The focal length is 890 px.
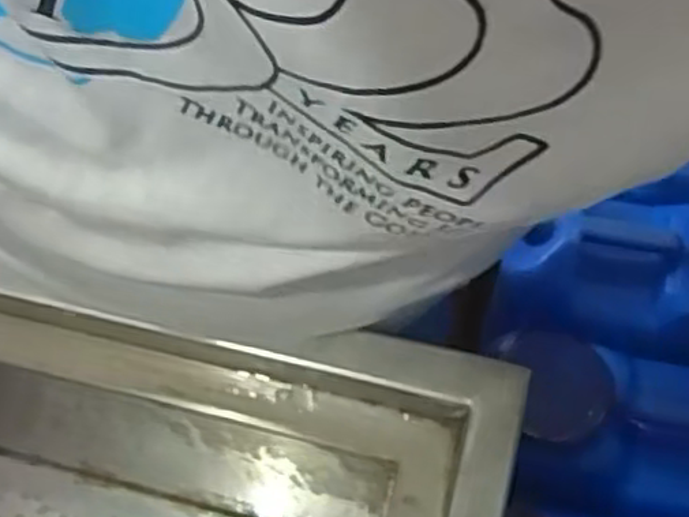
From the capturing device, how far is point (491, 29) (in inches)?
8.89

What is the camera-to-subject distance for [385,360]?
1.407 ft

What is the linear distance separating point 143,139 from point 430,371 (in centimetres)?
18.4

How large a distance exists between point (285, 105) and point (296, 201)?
4.7 centimetres

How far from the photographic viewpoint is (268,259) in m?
0.35

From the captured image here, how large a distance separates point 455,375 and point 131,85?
0.21 meters

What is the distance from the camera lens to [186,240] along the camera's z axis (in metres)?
0.35

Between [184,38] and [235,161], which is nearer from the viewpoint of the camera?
[184,38]

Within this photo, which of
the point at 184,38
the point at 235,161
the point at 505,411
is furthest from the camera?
the point at 505,411

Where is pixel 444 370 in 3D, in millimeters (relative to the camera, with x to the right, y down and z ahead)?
(48, 54, 427)

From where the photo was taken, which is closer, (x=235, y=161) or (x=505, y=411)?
(x=235, y=161)

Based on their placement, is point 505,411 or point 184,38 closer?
point 184,38

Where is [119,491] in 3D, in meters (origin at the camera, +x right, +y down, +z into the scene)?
(-0.210, 0.218, 0.809)

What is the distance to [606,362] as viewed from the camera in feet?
3.07

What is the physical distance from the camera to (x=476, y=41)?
9.08 inches

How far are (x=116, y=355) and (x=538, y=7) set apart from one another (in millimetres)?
324

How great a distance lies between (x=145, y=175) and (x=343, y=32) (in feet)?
0.40

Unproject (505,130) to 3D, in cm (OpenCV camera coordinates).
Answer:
(4.5, -3.6, 25.4)

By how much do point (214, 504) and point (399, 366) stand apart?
0.43m

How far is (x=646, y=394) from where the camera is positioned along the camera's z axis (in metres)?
0.90

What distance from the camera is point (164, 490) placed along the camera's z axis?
0.81 metres

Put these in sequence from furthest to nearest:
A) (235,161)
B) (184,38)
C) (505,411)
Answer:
(505,411) > (235,161) > (184,38)

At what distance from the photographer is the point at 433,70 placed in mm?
242
